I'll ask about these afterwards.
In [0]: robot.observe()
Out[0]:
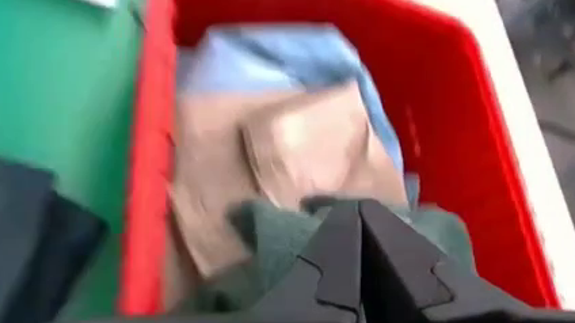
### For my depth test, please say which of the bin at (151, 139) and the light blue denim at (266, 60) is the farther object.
The light blue denim.

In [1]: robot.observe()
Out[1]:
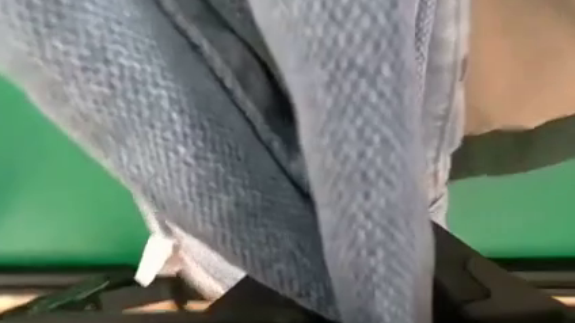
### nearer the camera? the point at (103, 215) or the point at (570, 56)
The point at (570, 56).

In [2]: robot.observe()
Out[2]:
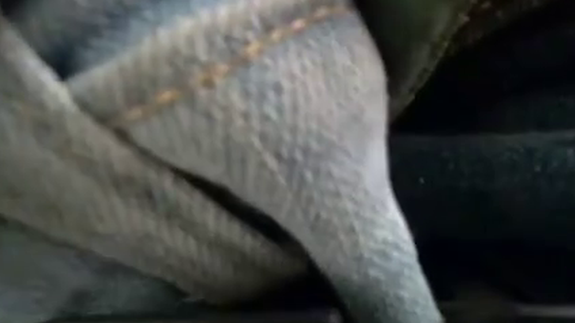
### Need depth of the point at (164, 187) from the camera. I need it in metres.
Approx. 0.065 m.

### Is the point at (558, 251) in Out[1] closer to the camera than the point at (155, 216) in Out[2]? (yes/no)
No.

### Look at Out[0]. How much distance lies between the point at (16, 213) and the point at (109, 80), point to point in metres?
Approx. 0.218 m.

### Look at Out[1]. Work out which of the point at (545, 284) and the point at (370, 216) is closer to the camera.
The point at (370, 216).

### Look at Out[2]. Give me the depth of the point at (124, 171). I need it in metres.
Approx. 0.063 m.

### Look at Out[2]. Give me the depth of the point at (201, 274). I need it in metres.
Approx. 0.070 m.

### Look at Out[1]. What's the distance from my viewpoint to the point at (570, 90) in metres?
Approx. 0.184 m.

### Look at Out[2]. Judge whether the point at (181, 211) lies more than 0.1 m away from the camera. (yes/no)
No.

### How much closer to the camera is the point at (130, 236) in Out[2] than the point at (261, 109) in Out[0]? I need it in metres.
0.404 m.

